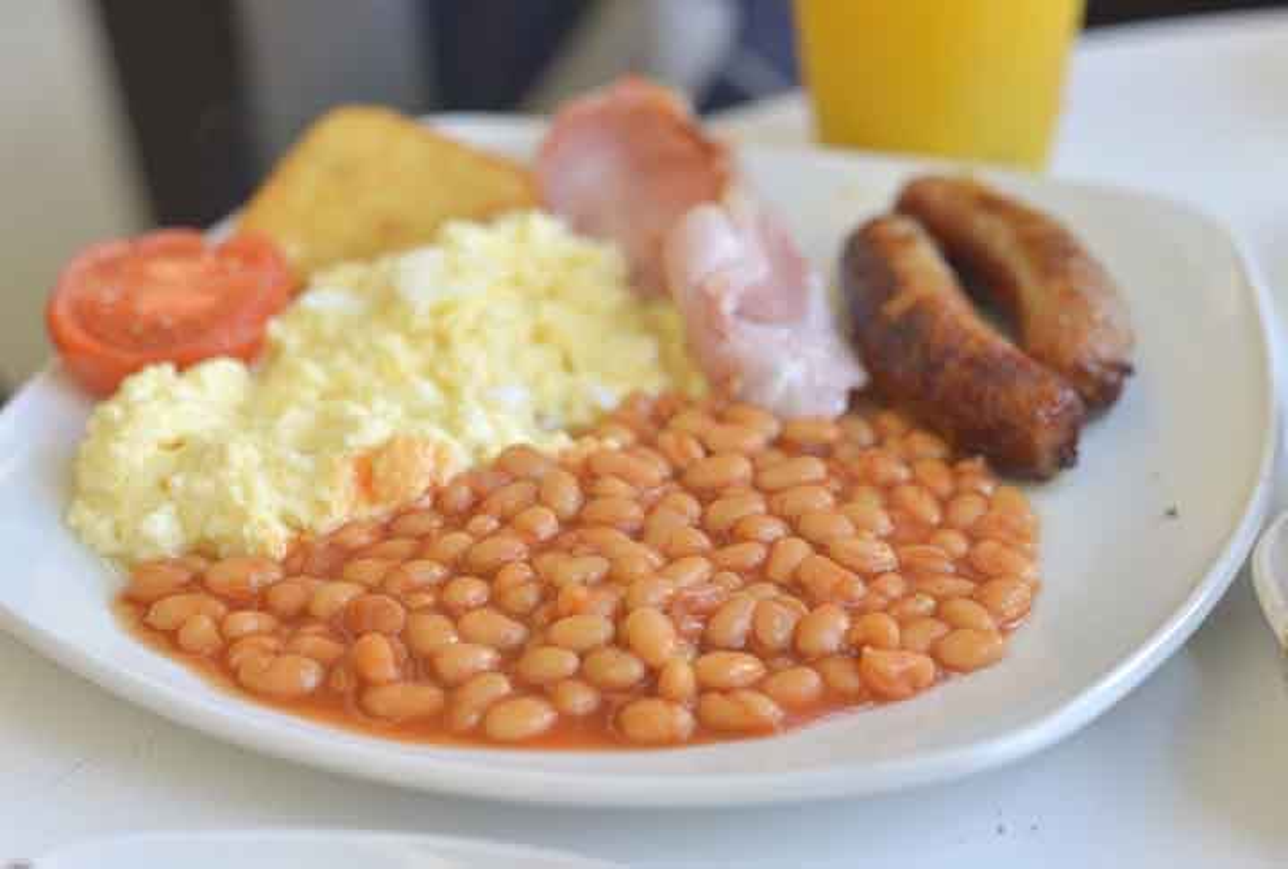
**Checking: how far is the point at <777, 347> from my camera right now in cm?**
50.8 cm.

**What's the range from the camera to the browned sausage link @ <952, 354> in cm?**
49.2 cm.

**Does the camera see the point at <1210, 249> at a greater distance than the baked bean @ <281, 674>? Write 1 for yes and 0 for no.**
1

